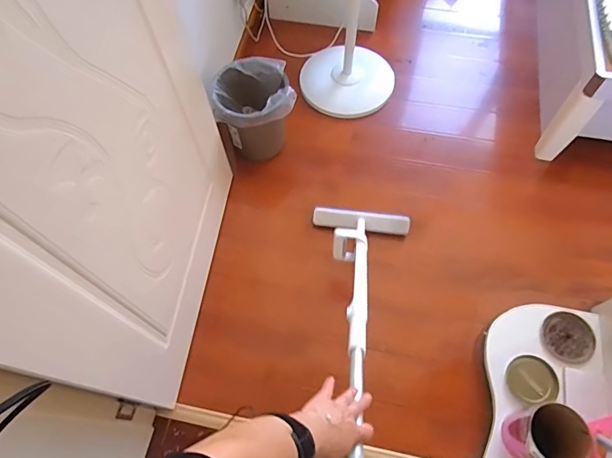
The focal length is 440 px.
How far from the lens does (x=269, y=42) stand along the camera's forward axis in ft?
6.492

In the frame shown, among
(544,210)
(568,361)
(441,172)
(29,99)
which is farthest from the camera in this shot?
(441,172)

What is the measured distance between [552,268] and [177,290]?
116.1 cm

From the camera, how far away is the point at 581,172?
62.89 inches

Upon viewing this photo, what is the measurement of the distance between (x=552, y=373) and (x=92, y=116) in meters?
1.304

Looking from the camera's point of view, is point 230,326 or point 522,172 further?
point 522,172

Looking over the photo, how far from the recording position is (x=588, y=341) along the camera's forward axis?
125.9 cm

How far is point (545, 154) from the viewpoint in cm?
161.3

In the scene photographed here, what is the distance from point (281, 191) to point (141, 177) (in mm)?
706

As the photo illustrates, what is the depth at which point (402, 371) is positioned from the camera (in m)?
1.359

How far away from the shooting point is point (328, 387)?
622 mm

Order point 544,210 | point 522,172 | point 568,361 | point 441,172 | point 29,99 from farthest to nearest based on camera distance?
point 522,172
point 441,172
point 544,210
point 568,361
point 29,99

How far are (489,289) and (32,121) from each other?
1.240m

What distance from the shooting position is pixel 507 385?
1.224 metres

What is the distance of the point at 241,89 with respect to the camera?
1518 mm

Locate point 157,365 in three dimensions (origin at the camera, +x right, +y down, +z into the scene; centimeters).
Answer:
(-38.9, 35.8, 114.7)

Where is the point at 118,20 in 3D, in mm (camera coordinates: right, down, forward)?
(-324, -361, 757)

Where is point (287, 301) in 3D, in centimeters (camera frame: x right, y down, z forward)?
(-5.7, 23.0, 138.6)

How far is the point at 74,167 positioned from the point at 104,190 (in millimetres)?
101

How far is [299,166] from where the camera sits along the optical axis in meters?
1.646

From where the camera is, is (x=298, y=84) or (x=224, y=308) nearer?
(x=224, y=308)

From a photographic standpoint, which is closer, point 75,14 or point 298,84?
point 75,14

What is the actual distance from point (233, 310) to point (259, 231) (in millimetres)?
285
